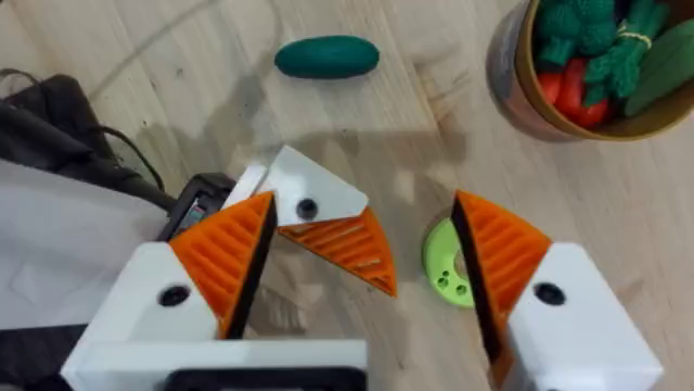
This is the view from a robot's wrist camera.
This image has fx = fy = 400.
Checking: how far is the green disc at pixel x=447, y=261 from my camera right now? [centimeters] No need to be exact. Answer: 36
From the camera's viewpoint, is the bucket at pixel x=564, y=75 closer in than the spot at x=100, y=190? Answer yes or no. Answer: No.
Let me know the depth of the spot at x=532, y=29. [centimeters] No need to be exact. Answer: 31
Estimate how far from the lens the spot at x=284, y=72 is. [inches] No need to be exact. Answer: 14
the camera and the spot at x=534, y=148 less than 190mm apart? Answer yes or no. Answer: No.
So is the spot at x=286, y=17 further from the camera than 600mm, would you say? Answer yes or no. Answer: No.
